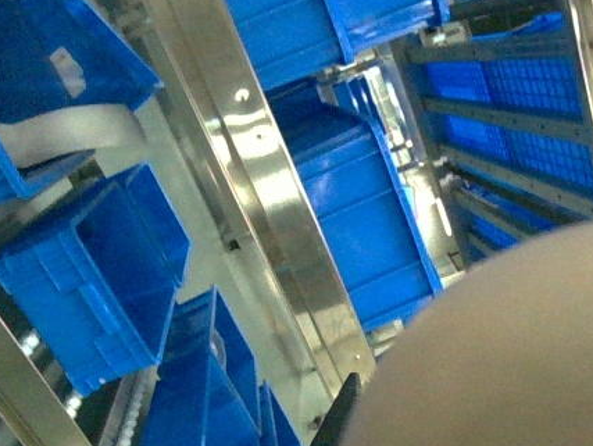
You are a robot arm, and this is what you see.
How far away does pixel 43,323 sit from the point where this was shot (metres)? roughly 1.042 m
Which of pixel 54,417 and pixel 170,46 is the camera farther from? pixel 54,417
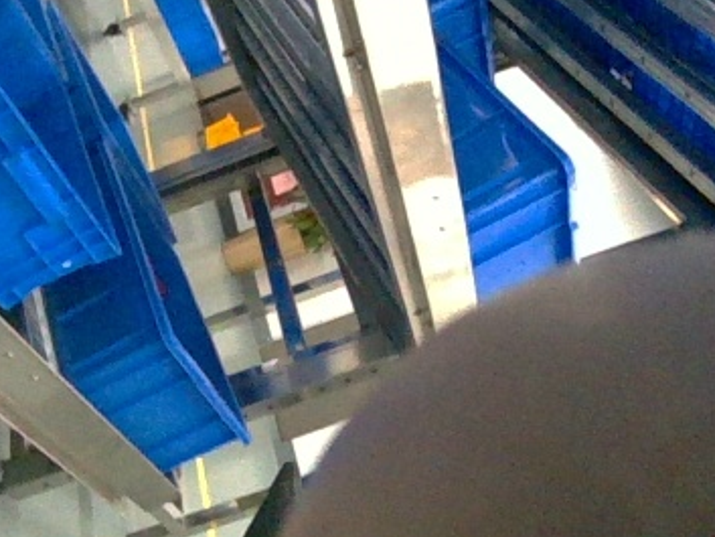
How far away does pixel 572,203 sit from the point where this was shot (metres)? roughly 0.998 m
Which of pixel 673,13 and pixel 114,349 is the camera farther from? pixel 673,13
